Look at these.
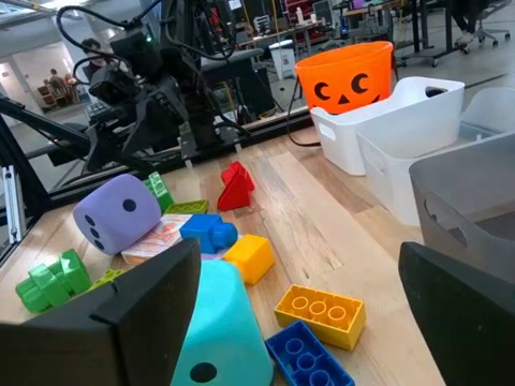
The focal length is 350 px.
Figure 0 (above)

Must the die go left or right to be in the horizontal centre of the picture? right
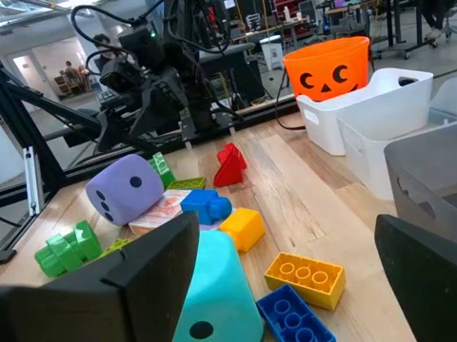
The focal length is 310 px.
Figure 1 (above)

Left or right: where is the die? left
